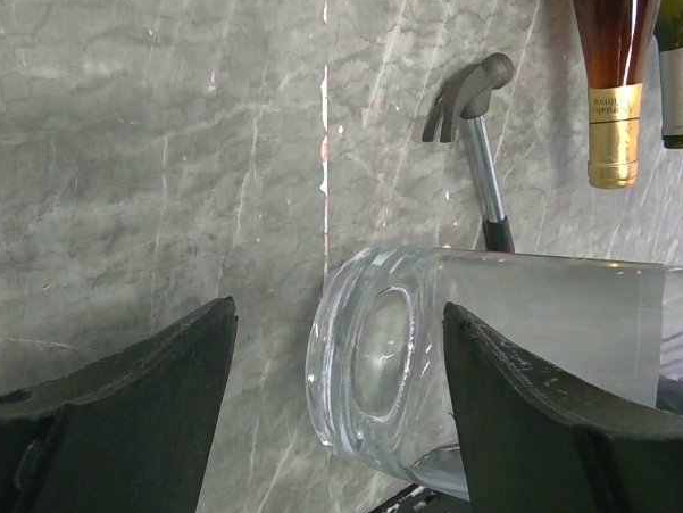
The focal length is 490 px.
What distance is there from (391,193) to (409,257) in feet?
0.127

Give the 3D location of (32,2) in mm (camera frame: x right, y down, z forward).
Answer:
(-81, -67, 130)

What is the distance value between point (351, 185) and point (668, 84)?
268 millimetres

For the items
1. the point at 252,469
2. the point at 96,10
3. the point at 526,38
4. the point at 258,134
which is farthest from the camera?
the point at 526,38

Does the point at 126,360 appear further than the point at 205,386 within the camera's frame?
No

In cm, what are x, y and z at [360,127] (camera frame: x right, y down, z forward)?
(0.9, -5.6, 21.3)

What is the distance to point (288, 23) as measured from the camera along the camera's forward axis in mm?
181

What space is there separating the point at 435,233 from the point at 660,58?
22.6 centimetres

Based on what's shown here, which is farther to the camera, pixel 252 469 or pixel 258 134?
pixel 252 469

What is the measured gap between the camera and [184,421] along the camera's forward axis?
107 millimetres

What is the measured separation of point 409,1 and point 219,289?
0.506 feet

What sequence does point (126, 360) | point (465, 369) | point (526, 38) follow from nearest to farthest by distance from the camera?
point (126, 360), point (465, 369), point (526, 38)

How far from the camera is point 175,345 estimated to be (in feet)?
0.340

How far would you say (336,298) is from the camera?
0.206 m

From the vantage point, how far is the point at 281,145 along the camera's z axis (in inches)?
7.38

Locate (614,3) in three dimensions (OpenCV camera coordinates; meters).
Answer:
(0.150, -0.138, 0.261)

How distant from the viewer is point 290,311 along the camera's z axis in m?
0.202

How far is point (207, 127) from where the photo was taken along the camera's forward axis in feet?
0.547

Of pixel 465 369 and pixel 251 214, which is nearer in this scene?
pixel 465 369

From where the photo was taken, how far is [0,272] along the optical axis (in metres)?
0.135

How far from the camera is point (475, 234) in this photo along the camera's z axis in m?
0.284

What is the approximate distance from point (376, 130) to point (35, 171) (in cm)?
13.4
